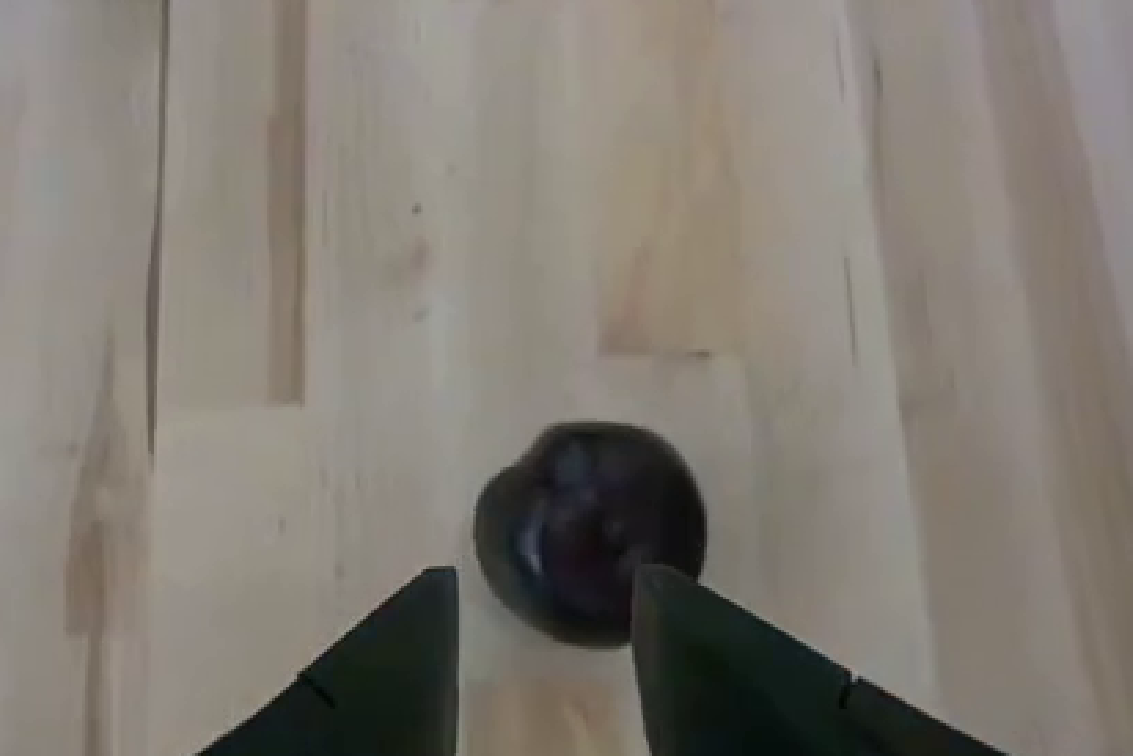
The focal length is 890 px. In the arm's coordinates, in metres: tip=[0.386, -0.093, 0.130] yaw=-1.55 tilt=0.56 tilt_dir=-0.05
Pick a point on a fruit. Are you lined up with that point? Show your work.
Fruit: at (589, 529)
Going straight down, the gripper lands at: (496, 614)
Gap right in the picture ≈ 0.020 m
Gap up in the picture ≈ 0.019 m
Picture right, in the arm's axes = (cos(yaw), sin(yaw)) = (cos(-1.55), sin(-1.55)) = (0.021, -1.000)
Picture up, in the arm's axes = (-sin(yaw), cos(yaw)) = (1.000, 0.021)
Move = gap right * picture right + gap up * picture up = 0.020 * (0.021, -1.000) + 0.019 * (1.000, 0.021) = (0.019, -0.020) m
Target = tip + move = (0.386, -0.093) + (0.019, -0.020) = (0.405, -0.113) m
Distance to move = sqrt(0.019^2 + (-0.020)^2) = 0.028 m
Lined up (within 0.02 m)? 0.028 >= 0.02, so no
